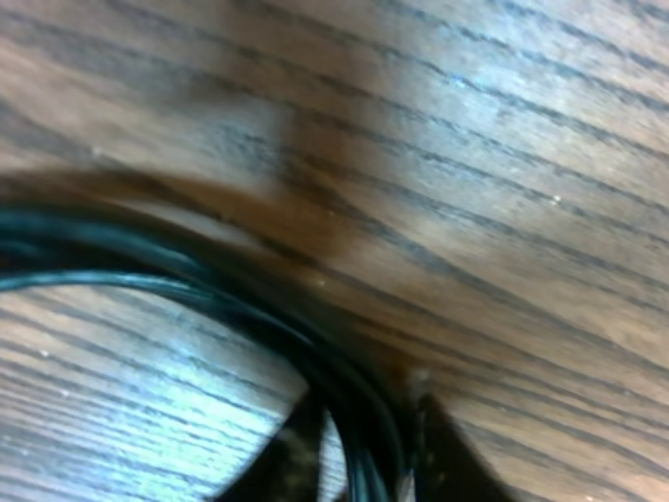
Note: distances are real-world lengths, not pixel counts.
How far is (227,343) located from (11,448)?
0.052 metres

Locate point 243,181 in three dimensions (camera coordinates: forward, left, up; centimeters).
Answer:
(8.4, 1.6, 1.2)

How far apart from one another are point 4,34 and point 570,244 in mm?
106

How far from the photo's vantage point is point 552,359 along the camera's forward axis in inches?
3.68

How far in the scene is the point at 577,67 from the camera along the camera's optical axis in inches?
3.04

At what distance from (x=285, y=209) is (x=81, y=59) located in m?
0.041

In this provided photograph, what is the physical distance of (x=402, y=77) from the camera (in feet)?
0.256

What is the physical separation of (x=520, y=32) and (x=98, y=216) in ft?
0.266

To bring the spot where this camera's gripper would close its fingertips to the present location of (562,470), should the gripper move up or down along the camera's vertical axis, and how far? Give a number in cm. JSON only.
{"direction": "down", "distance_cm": 1.8}

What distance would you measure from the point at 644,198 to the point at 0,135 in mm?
118

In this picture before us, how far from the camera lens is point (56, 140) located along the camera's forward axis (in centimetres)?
8.2

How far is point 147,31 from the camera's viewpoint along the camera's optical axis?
0.077m

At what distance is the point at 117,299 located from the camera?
3.56 inches

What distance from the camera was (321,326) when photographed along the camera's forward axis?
0.291ft

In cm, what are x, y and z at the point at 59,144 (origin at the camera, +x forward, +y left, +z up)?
(8.2, 4.7, 1.8)

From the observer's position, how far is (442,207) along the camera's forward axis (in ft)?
0.277

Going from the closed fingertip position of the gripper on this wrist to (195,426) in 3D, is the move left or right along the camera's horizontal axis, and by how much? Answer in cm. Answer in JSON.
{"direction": "left", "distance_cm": 3.6}

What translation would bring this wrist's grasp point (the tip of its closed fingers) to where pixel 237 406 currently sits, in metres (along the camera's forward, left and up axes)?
(0.002, 0.027, 0.001)

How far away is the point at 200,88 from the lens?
7.9cm

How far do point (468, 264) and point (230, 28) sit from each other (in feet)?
0.196

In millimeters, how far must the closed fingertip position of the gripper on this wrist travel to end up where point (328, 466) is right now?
18

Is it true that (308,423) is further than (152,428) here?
No

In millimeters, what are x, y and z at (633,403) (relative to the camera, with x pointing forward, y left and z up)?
(97, -68, -35)

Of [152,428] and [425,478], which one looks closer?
[425,478]
